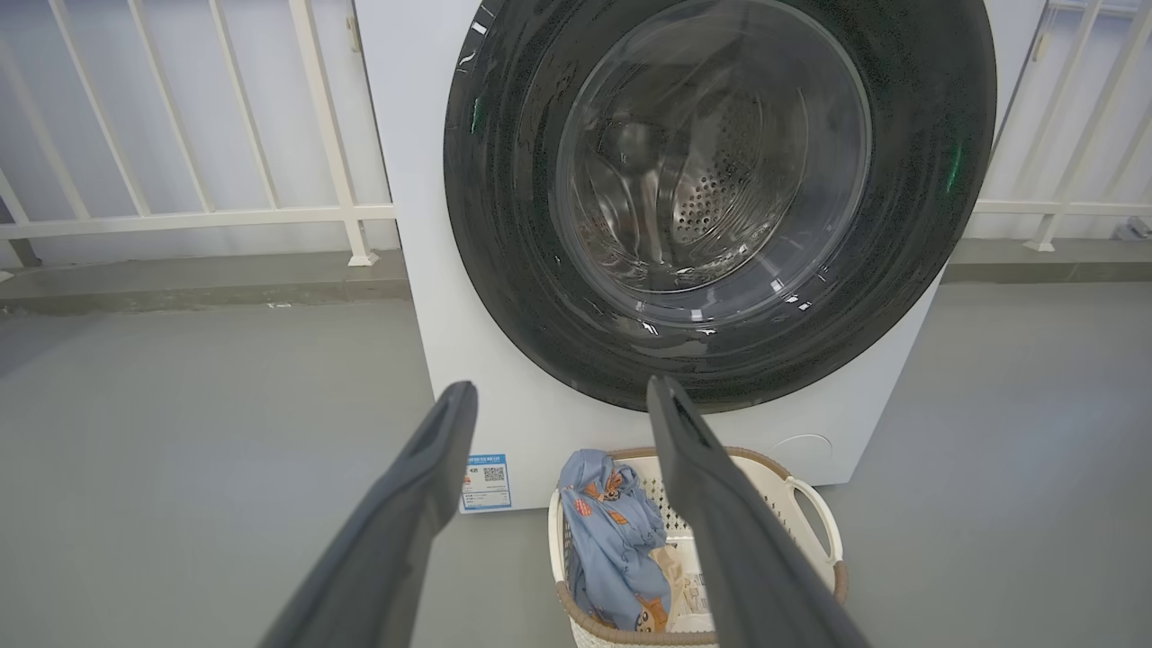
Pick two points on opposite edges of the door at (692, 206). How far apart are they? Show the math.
Physical size: about 46.2 cm
Edge pixels: (447, 206), (973, 206)
Apparent size = 973 - 447 = 526 px
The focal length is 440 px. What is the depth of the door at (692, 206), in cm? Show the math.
Depth = focal length * physical size / apparent size = 440 * 46.2 / 526 = 38.6 cm
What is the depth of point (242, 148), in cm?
99.3
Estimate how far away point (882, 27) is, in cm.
33.6
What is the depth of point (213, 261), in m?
1.17
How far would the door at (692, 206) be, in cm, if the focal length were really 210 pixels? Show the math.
Depth = focal length * physical size / apparent size = 210 * 46.2 / 526 = 18.4 cm
